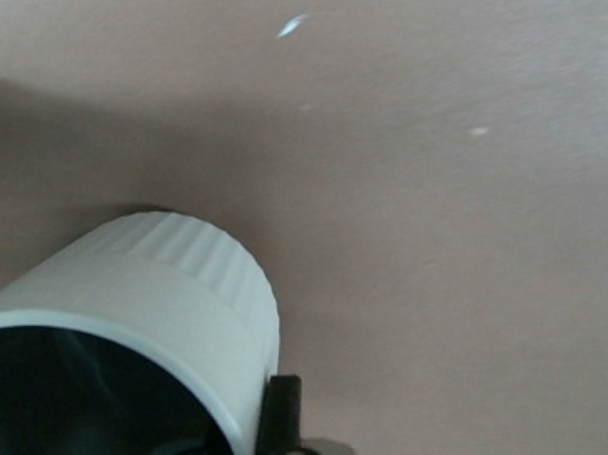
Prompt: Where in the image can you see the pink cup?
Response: no pink cup visible

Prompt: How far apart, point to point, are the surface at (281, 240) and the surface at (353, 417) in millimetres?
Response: 70

